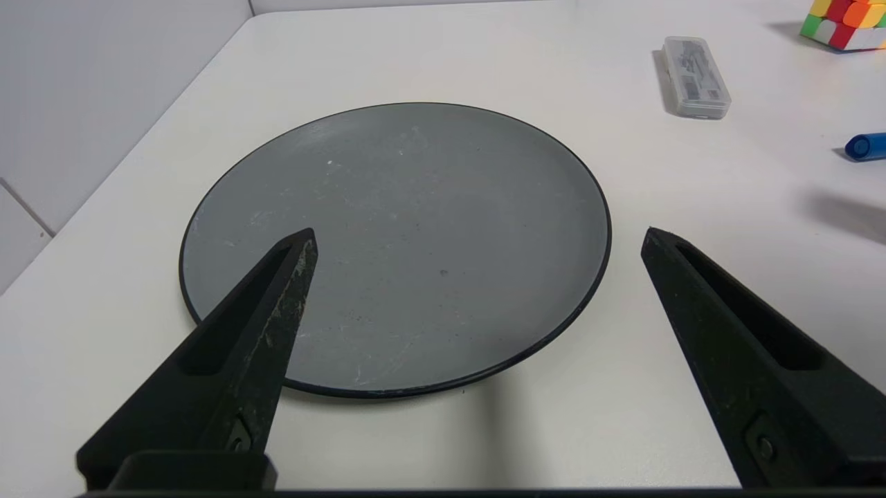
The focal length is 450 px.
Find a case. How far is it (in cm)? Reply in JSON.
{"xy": [695, 77], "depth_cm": 35.7}
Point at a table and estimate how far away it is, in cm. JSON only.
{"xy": [484, 42], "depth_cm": 45.5}
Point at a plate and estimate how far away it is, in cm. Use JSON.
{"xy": [229, 187], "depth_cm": 26.4}
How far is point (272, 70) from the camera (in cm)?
43.3
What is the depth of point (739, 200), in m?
0.269
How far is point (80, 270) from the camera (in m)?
0.254
